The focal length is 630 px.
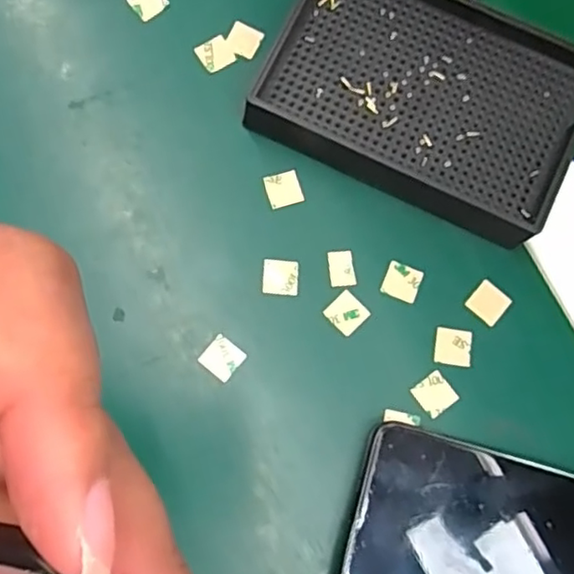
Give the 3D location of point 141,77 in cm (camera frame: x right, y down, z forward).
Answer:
(-6.9, -9.9, 29.5)

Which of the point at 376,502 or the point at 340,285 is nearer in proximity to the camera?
the point at 376,502

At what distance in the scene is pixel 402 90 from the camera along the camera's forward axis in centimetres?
29.3

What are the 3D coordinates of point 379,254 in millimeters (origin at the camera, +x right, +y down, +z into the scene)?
(41, -14, 290)

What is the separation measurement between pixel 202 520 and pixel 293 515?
38 millimetres

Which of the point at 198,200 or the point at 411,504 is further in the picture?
the point at 198,200

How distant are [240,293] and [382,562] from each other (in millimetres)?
124

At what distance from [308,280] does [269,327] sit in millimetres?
27

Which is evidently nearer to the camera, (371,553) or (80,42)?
(371,553)

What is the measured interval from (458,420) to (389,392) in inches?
1.24

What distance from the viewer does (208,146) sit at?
0.956 ft

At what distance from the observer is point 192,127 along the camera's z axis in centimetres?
29.3

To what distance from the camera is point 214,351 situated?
0.271 metres

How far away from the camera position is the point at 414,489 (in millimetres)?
258

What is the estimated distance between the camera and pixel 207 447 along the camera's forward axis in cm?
26.4

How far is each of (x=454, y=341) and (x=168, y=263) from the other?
0.131 metres

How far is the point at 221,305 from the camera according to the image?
27.6cm

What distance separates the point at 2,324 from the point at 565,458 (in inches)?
10.19

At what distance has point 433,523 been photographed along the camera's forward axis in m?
0.257

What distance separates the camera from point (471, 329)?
287 millimetres

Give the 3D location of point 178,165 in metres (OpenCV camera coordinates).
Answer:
(-0.050, -0.056, 0.289)
